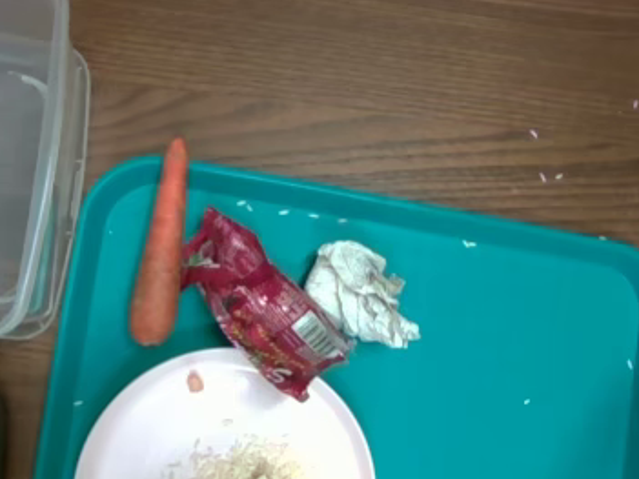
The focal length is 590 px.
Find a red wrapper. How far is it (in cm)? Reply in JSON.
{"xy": [273, 319], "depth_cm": 37.6}
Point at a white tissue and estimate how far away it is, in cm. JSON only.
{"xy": [354, 292], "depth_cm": 36.3}
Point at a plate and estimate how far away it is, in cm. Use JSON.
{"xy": [164, 421], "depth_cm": 37.5}
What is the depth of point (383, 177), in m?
0.412
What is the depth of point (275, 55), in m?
0.406
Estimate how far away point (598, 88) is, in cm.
44.1
